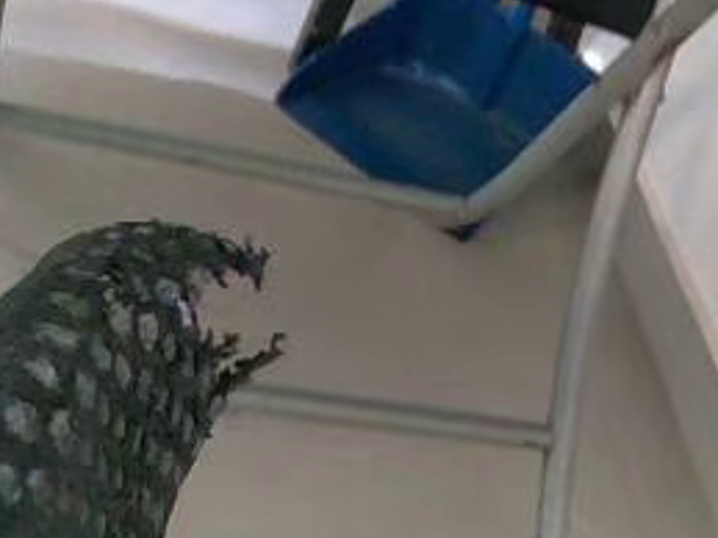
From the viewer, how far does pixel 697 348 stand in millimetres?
1094

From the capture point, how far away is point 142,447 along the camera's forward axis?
85mm

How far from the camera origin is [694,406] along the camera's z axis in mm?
1080

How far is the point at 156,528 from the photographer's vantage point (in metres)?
0.089

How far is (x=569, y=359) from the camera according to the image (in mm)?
791

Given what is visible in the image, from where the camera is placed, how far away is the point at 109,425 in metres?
0.079

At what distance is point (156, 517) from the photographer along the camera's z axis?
0.291 ft

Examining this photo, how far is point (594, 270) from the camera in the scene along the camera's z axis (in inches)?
30.86
